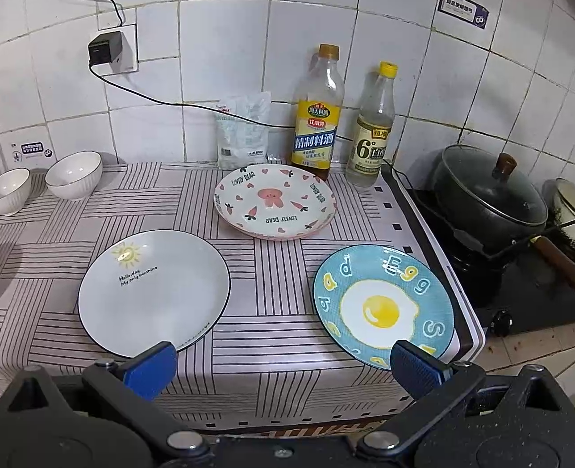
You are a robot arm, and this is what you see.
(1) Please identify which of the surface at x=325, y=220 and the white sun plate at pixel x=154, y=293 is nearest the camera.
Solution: the white sun plate at pixel x=154, y=293
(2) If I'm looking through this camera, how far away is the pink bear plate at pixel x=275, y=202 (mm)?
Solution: around 569 mm
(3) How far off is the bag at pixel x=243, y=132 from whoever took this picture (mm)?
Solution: around 583 mm
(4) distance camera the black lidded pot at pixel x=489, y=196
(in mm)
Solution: around 510 mm
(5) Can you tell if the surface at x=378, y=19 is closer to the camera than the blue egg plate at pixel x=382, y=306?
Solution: no
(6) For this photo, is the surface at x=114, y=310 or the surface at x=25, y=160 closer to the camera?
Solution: the surface at x=114, y=310
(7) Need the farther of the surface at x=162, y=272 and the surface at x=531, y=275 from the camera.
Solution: the surface at x=531, y=275
